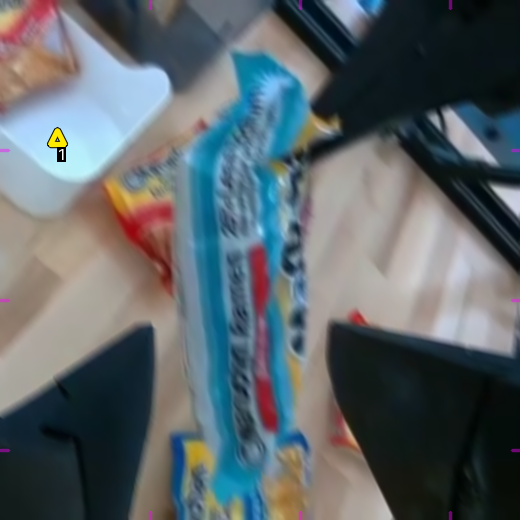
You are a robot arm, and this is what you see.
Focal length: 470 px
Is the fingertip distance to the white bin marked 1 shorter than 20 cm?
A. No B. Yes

A

